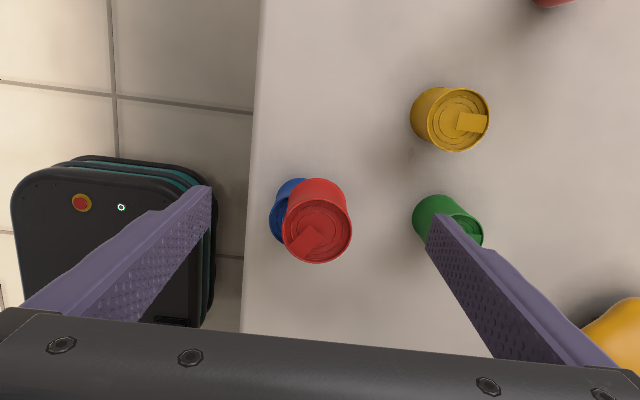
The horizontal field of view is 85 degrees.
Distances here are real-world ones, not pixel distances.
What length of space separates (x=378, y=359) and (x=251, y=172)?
0.954ft

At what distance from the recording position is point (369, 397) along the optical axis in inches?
2.51

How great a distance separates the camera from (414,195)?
1.156 feet

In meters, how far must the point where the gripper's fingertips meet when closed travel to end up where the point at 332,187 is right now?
0.073

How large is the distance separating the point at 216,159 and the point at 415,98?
2.989ft

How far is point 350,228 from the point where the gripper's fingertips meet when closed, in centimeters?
4.2

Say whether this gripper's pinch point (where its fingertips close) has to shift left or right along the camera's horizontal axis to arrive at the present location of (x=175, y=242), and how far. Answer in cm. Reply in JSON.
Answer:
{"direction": "left", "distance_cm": 6.3}

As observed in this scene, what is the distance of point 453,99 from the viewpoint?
274mm

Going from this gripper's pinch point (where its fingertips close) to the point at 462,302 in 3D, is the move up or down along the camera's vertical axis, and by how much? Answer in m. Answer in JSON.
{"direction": "down", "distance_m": 0.035}

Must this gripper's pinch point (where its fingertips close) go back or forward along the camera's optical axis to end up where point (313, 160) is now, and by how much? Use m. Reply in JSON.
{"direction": "forward", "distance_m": 0.132}

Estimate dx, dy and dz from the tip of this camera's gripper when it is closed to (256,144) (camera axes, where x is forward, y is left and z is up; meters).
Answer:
(0.128, 0.062, 0.064)

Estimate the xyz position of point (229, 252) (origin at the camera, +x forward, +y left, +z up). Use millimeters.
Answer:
(1235, 318, -184)

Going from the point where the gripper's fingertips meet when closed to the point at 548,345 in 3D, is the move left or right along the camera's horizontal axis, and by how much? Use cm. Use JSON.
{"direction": "right", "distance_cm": 6.6}

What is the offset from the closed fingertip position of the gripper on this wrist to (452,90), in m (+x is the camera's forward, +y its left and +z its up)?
(0.060, -0.100, 0.095)

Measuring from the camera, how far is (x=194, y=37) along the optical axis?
40.04 inches

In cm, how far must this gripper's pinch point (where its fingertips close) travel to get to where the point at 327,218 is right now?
3.8

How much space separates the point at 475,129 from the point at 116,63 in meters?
1.105

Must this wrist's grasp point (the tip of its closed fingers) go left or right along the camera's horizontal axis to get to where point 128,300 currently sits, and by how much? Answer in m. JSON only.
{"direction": "left", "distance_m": 0.064}

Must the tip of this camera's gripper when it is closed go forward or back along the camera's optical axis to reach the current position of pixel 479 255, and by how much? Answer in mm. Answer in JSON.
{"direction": "back", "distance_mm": 53}

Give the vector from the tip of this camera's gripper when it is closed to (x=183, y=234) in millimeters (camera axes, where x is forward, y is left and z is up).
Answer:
(-48, 63, -5)
